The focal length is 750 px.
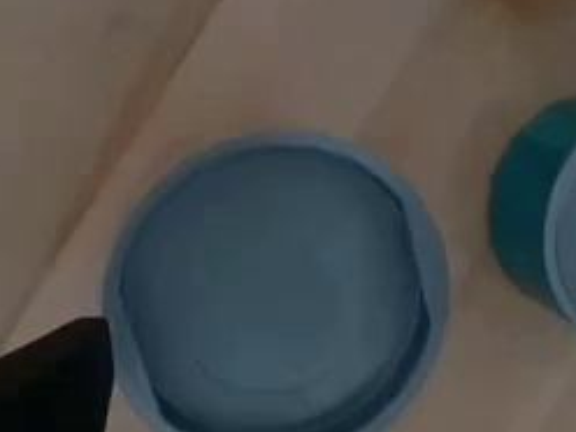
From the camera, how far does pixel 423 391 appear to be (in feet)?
0.694

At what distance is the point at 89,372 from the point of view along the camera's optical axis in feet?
0.320

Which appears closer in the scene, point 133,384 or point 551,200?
point 133,384

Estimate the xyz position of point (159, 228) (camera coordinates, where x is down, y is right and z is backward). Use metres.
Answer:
(0.002, -0.024, -0.140)

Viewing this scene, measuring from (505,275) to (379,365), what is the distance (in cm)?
7.3

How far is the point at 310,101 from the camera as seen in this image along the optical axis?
192mm

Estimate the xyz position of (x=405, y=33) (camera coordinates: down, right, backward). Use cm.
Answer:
(-4.7, 3.0, -19.3)

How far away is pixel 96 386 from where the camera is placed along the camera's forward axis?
100mm

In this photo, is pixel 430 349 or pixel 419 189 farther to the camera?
pixel 419 189

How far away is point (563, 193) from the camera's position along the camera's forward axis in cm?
17.3

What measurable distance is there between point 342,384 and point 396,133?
75 mm

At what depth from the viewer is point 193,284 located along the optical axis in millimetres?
143

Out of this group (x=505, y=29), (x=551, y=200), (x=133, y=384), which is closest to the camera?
(x=133, y=384)

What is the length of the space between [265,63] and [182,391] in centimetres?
8.5

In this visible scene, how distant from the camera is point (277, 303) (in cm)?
14.7

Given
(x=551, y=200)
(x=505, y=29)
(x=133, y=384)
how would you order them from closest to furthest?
1. (x=133, y=384)
2. (x=551, y=200)
3. (x=505, y=29)

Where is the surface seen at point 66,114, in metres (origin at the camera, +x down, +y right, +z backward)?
(-0.024, -0.053, -0.184)

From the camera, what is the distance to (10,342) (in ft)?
0.627

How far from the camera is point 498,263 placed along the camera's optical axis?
0.208m

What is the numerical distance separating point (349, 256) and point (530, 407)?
105 millimetres

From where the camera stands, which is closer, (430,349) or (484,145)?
(430,349)

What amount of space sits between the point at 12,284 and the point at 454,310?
117 mm
